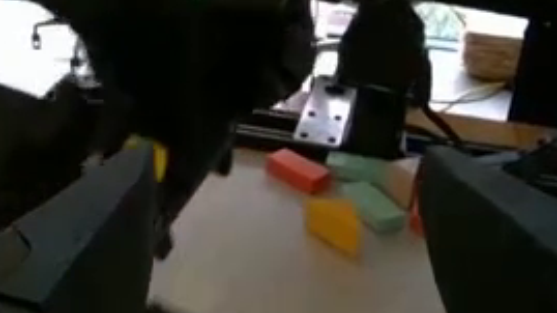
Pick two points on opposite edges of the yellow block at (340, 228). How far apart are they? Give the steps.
Physical size: about 4.7 cm
Endpoints: (307, 228), (359, 228)
Size in the image = 359 - 307 = 52 px
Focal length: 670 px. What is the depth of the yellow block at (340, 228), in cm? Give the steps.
Depth = focal length * physical size / size in the image = 670 * 4.7 / 52 = 60.6 cm
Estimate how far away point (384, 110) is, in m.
0.697
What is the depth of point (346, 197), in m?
0.625
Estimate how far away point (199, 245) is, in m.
0.576
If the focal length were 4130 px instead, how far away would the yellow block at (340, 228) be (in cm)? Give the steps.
Depth = focal length * physical size / size in the image = 4130 * 4.7 / 52 = 373.3 cm
